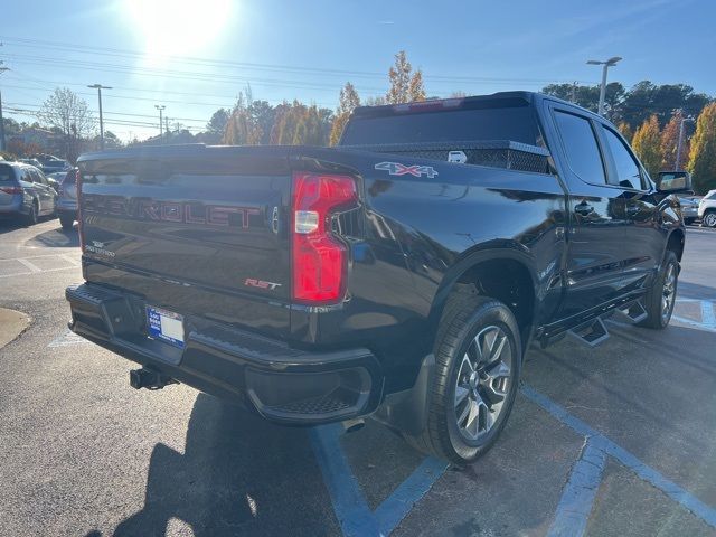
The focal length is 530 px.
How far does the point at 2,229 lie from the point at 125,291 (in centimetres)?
1242

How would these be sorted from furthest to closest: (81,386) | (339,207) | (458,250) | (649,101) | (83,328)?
(649,101), (81,386), (83,328), (458,250), (339,207)

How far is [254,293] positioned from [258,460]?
3.72ft

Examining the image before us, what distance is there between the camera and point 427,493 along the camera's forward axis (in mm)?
2613

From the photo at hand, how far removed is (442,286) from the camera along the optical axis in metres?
2.42

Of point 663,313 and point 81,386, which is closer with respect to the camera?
point 81,386

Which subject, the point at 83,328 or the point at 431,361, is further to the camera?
the point at 83,328

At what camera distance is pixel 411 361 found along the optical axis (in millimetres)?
2359

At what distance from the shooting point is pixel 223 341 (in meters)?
2.21

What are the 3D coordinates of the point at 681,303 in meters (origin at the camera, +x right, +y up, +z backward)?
(4.22, -0.46, -6.98)

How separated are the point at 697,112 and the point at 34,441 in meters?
75.5

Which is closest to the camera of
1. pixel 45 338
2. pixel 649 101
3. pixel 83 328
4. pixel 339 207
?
pixel 339 207

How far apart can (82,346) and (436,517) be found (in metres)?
3.57

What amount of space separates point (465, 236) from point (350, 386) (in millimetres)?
890

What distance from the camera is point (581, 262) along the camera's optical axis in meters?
3.59

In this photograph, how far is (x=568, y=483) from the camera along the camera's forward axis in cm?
271

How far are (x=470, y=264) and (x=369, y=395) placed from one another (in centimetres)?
83

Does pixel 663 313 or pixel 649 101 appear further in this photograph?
pixel 649 101

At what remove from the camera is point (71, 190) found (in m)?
12.7

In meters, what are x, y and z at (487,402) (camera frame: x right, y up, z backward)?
(0.72, -0.74, -2.97)

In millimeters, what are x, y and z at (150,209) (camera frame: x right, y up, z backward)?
(-1027, 291, -2646)

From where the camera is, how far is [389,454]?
2959mm

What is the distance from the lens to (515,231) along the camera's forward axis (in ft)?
9.30
